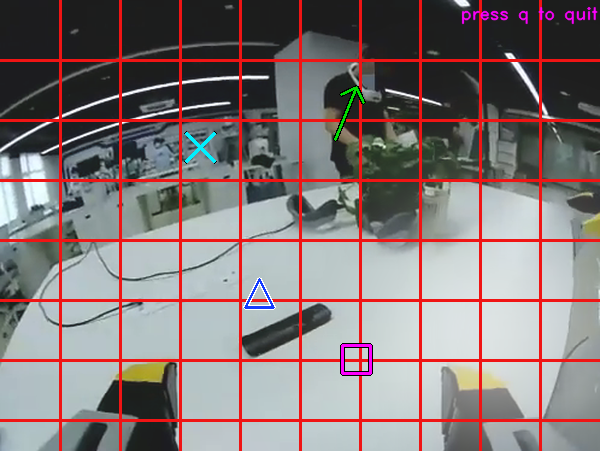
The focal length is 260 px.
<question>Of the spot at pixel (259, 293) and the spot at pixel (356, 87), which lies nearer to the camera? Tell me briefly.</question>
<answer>The spot at pixel (259, 293), by the look of it.</answer>
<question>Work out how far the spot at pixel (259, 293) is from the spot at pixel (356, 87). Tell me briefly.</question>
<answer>approx 1407 millimetres</answer>
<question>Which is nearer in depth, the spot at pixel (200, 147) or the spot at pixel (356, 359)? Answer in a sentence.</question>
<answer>The spot at pixel (356, 359) is in front.</answer>
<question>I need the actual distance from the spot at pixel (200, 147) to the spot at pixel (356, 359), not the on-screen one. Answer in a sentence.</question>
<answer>It's about 3914 millimetres.</answer>
